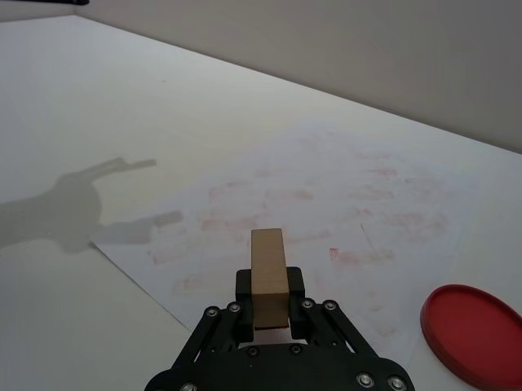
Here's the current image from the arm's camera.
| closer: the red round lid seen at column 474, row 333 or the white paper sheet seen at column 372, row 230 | the red round lid |
